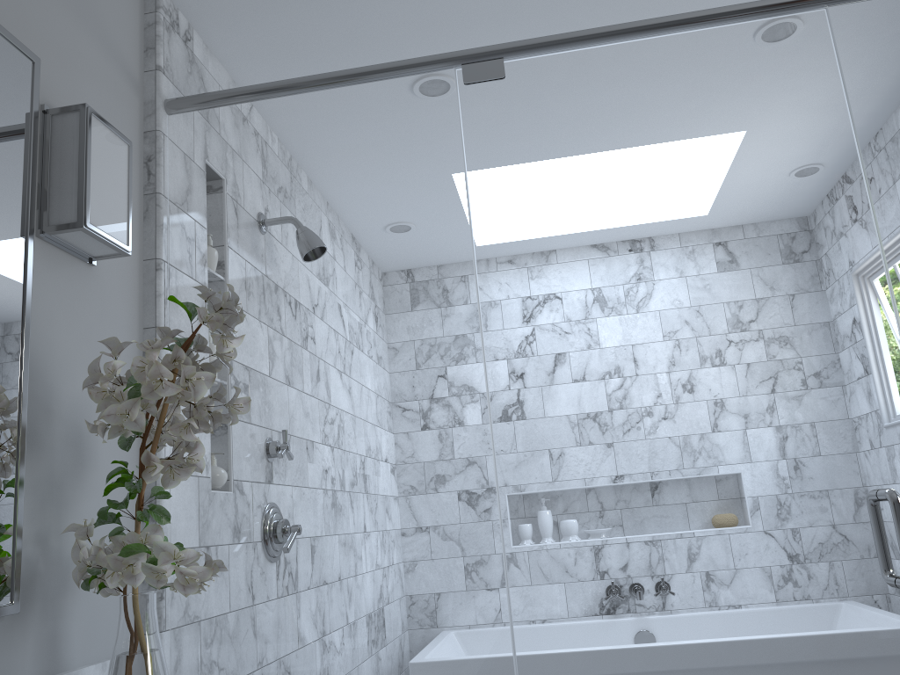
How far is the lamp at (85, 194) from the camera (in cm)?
152.1
